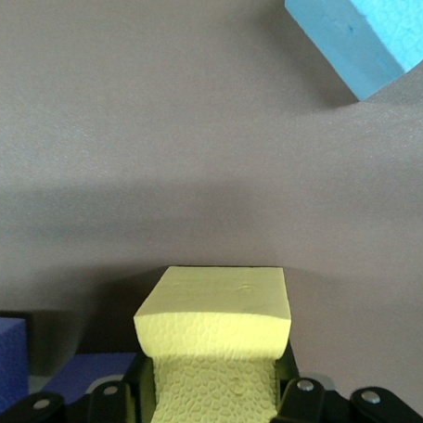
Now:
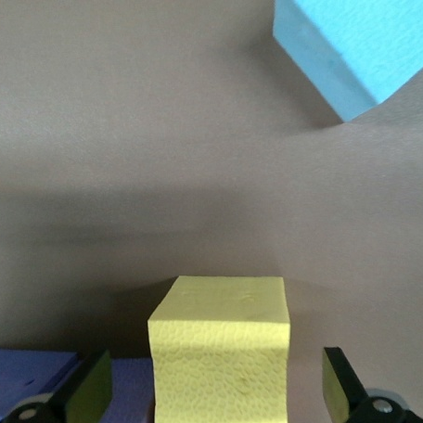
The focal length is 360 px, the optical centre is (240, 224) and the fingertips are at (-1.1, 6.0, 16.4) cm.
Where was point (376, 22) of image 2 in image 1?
out of view
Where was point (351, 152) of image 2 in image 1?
[366, 133]
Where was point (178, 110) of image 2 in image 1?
[181, 88]
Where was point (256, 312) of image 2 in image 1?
[253, 303]
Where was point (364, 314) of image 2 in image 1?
[377, 307]
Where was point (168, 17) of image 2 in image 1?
out of view
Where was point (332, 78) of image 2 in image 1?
[351, 48]
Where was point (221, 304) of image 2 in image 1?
[215, 295]
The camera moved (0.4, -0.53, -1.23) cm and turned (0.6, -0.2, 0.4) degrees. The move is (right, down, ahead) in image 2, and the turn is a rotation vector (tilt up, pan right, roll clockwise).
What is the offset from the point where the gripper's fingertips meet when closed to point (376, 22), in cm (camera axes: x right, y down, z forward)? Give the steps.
Same point in image 1: out of view, so can't triangulate
Depth ≈ 12.6 cm
Right of the camera = (x − centre x) × depth / focal length = (376 − 240) × 12.6 / 360 = 4.8 cm
Down from the camera = (y − centre y) × depth / focal length = (22 − 224) × 12.6 / 360 = -7.1 cm
From the fingertips = (right, down, depth) − fingertips = (4.8, -7.1, 12.6) − (-1.1, 6.0, 16.4) = (5.9, -13.1, -3.8) cm
Between the fingers? no
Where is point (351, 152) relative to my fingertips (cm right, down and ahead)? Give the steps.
Same point in image 1: (366, 133)
Lens distortion: small
With the camera's turn undone = (366, 133) rotated by (-0.6, 0.2, -0.4) degrees = (366, 136)
Shift in y = 136 − 152 = -16 px
Pixels from centre = 136 − 224 = -88 px
Depth = (focal length × move down − pixels from centre × move ahead) / shift = (360 × (-0.53) − (-88) × (-1.23)) / (-16) = (-190.8 − 108.24) / (-16) = -299.04 / (-16) = 18.7 cm
Right of the camera = (x − centre x) × depth / focal length = (351 − 240) × 18.7 / 360 = 5.8 cm
Down from the camera = (y − centre y) × depth / focal length = (152 − 224) × 18.7 / 360 = -3.7 cm
From the fingertips = (right, down, depth) − fingertips = (5.8, -3.7, 18.7) − (-1.1, 6.0, 16.4) = (6.9, -9.7, 2.3) cm
Between the fingers? no
